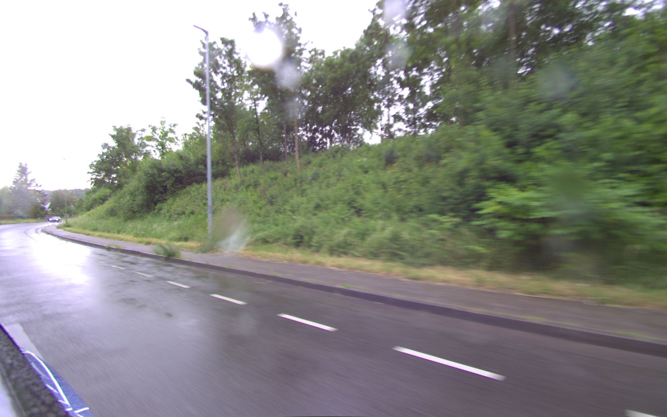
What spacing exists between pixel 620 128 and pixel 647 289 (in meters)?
3.02

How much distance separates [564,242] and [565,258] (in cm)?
32

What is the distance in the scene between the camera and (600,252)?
6.29 metres

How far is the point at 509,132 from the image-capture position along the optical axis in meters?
8.07

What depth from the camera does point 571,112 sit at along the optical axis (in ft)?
23.8

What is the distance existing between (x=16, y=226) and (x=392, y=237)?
312 feet

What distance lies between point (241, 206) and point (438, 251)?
38.2 feet

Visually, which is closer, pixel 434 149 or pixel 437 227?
pixel 437 227

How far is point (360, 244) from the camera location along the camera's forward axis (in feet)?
31.7

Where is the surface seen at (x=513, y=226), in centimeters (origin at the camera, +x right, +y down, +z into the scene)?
(352, 34, 658)

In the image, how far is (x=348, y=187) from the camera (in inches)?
505

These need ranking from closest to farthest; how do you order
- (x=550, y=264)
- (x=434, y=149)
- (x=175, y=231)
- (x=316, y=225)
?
(x=550, y=264), (x=316, y=225), (x=434, y=149), (x=175, y=231)

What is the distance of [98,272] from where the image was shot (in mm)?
9434

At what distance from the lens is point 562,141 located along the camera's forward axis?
7106 millimetres

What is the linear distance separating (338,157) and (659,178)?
38.0 feet

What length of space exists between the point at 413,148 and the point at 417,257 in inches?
274

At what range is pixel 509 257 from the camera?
706 cm

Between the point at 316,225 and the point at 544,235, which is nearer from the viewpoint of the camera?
the point at 544,235

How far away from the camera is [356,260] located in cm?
942

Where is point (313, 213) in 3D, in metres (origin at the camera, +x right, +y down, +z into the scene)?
(-0.54, 0.20, 12.32)

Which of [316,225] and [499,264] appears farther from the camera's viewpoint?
[316,225]

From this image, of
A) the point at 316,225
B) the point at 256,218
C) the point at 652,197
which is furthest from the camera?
the point at 256,218

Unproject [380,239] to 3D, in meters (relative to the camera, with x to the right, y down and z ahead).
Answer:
(1.38, 0.82, 9.17)
